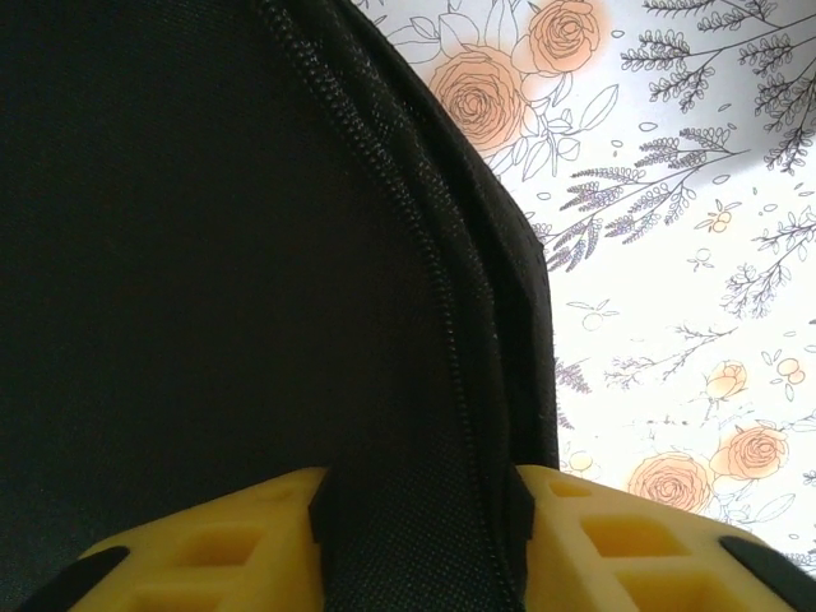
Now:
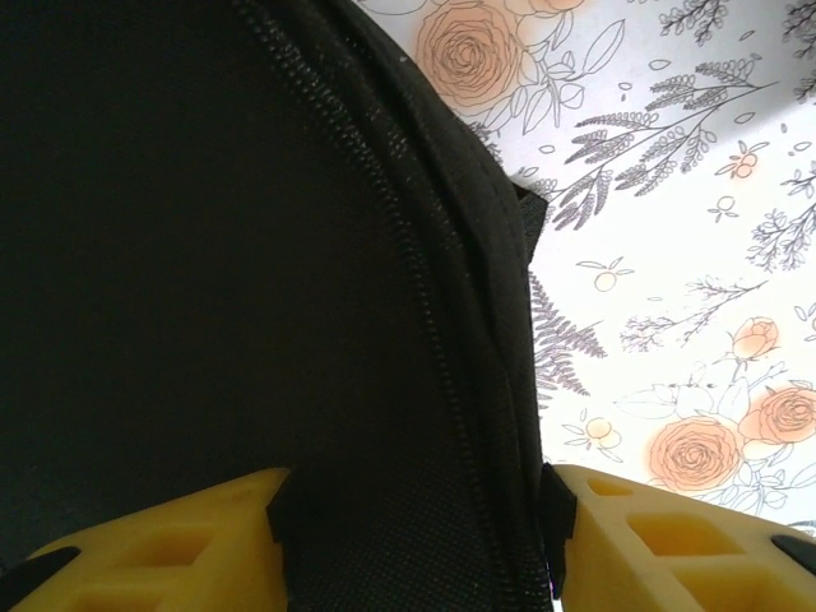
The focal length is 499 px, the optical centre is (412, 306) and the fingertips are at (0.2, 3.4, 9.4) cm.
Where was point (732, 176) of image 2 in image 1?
[709, 231]
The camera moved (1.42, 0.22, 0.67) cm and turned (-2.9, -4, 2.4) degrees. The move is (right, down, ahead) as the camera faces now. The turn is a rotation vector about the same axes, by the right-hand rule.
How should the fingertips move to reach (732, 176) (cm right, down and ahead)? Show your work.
Same point in image 1: (709, 231)
Lens distortion: small
With the camera's turn undone = (709, 231) rotated by (2.9, 4, -2.4) degrees = (757, 187)
Shift in x = 757 - 732 = 25 px
Pixels from centre = 757 - 412 = 345 px
Depth = (focal length * move right - pixels from centre * move ahead) / shift = (499 * 1.42 - 345 * 0.67) / 25 = (708.58 - 231.15) / 25 = 477.43 / 25 = 19.1 cm
Right of the camera ≈ 12.4 cm
Down from the camera ≈ -5.1 cm
Offset = (right, down, depth) - fingertips = (12.4, -5.1, 19.1) - (0.2, 3.4, 9.4) = (12.2, -8.5, 9.7) cm
Between the fingers? no
